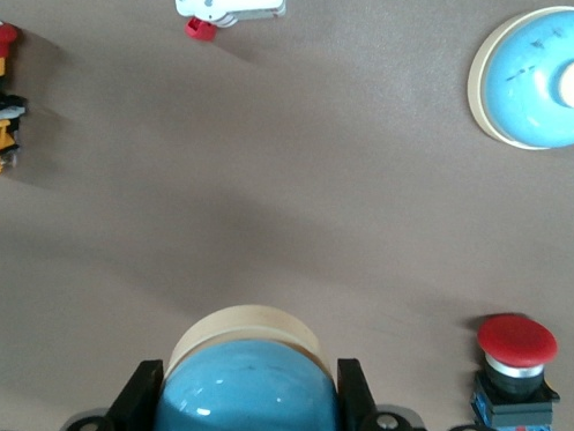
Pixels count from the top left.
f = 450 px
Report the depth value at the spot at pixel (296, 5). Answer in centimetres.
21.2 centimetres
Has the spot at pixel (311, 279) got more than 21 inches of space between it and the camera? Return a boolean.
false
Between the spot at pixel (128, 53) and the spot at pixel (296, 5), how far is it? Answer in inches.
3.4 inches
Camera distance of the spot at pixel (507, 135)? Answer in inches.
8.3 inches
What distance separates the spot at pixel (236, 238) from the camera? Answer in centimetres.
25.1 centimetres
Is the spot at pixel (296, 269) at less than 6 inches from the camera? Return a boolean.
false
